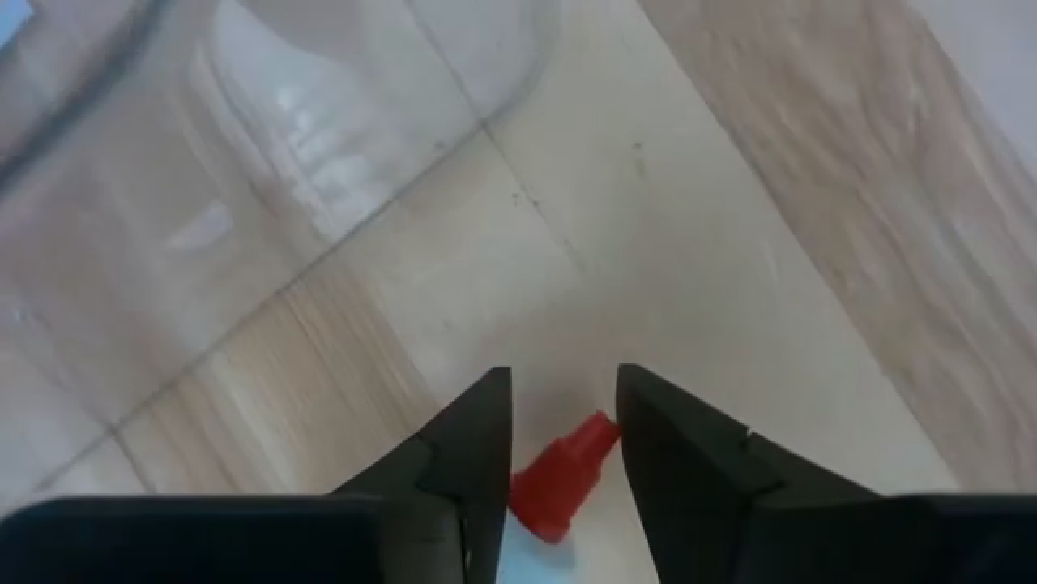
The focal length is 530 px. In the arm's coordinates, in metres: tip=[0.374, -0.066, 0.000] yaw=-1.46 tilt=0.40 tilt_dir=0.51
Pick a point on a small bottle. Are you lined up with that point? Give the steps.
Small bottle: at (553, 487)
Where the gripper would land: (574, 381)
Gap right in the image: about -0.004 m
Gap up in the image: about -0.020 m
Image right, in the arm's axes = (cos(yaw), sin(yaw)) = (cos(-1.46), sin(-1.46)) = (0.111, -0.994)
Image up, in the arm's axes = (-sin(yaw), cos(yaw)) = (0.994, 0.111)
Move = gap right * image right + gap up * image up = -0.004 * (0.111, -0.994) + (-0.020) * (0.994, 0.111) = (-0.020, 0.002) m
Target = tip + move = (0.374, -0.066) + (-0.020, 0.002) = (0.354, -0.064) m
Length of the move = sqrt((-0.020)^2 + 0.002^2) = 0.02010 m
Lined up (within 0.02 m)? 0.02010 >= 0.02, so no
